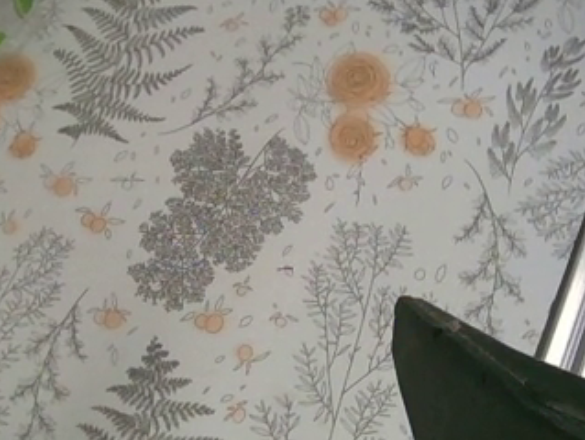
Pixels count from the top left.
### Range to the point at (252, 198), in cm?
43.7 cm or so.

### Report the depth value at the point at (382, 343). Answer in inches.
Looks like 15.9 in.

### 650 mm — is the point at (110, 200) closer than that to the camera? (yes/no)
yes

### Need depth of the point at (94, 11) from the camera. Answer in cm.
Depth: 49.5 cm.

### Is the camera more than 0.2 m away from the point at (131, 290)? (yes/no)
yes

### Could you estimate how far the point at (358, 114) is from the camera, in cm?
About 45.7 cm from the camera.

